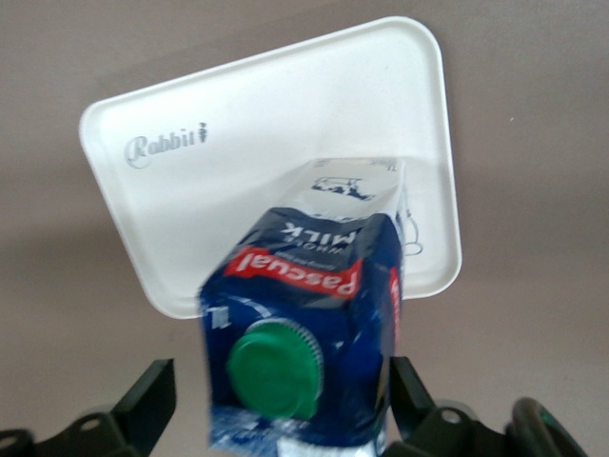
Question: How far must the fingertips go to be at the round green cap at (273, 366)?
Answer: The gap is 33mm.

